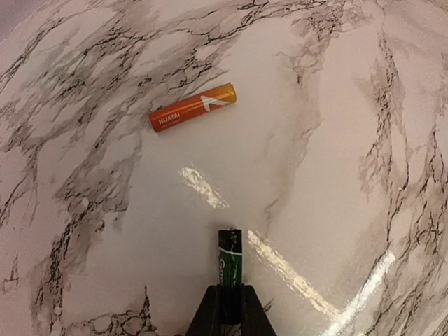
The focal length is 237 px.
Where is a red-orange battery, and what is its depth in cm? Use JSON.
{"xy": [193, 107], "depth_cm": 10.8}
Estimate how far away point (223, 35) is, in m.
0.128
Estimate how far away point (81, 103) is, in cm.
11.8
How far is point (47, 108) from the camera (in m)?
0.119
